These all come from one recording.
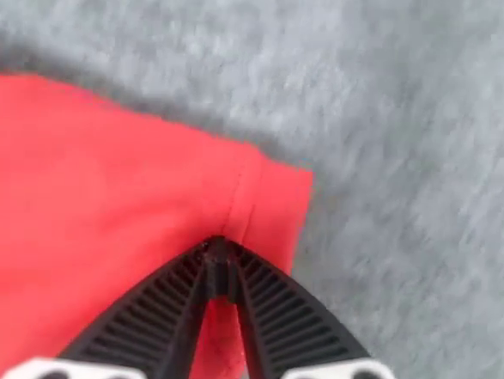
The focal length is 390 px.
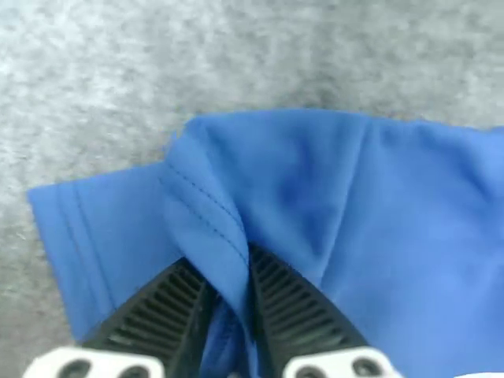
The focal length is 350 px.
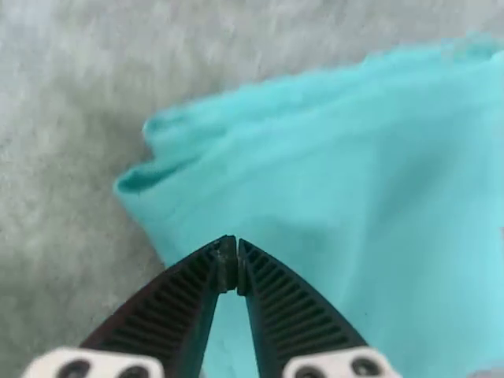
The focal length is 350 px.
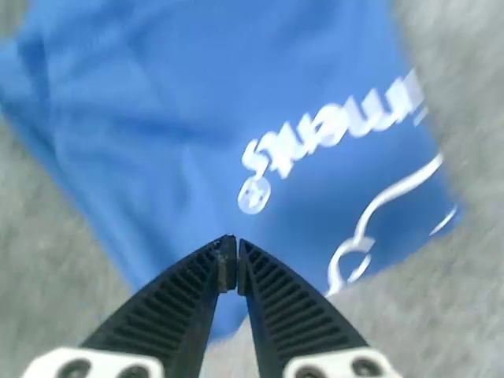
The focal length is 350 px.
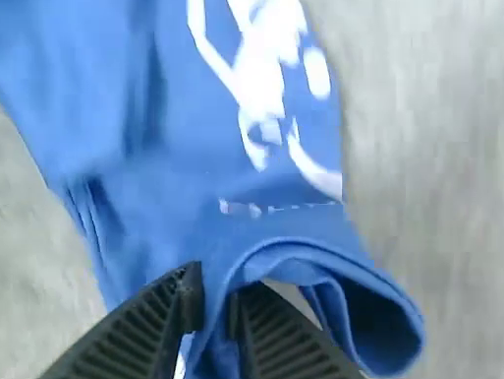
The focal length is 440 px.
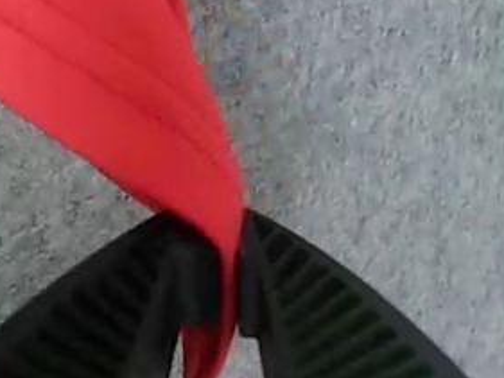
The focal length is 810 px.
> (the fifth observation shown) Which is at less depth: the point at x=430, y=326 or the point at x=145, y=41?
point at x=145, y=41
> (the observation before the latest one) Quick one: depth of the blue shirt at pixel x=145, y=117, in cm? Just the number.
19.7
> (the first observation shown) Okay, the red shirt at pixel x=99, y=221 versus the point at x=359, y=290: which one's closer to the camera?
red shirt at pixel x=99, y=221
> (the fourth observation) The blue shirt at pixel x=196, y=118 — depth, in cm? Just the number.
15.6
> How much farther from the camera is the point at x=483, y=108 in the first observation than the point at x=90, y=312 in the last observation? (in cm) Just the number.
4.0
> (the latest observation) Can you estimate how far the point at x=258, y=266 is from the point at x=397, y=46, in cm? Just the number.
21.2
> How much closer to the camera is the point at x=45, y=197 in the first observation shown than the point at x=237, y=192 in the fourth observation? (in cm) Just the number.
5.3
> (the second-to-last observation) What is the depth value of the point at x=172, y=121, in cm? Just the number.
19.7
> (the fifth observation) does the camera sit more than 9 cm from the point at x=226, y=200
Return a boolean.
true
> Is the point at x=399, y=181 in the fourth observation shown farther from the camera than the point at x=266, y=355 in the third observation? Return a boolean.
true
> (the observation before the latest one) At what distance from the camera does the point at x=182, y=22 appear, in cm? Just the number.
20.1
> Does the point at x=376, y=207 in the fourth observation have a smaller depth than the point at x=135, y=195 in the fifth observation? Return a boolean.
true
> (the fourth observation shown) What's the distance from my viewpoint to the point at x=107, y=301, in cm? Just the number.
19.2
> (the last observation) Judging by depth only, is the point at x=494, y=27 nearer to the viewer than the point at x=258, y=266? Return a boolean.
false
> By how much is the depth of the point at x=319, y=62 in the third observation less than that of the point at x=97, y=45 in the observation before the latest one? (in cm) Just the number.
4.1
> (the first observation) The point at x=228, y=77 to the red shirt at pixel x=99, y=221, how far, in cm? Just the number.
6.2
